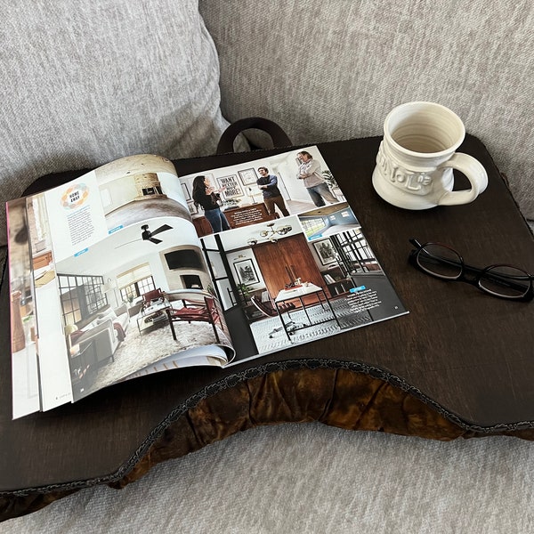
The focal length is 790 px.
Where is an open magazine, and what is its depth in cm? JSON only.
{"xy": [181, 271], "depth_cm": 76.1}
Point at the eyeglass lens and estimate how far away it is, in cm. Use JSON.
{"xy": [505, 281], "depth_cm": 79.1}
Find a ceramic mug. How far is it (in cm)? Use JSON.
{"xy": [424, 158], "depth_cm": 78.6}
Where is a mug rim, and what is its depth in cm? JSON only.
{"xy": [415, 152], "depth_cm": 79.4}
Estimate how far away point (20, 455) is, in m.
0.712
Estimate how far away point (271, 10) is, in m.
0.919
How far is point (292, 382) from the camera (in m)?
0.784
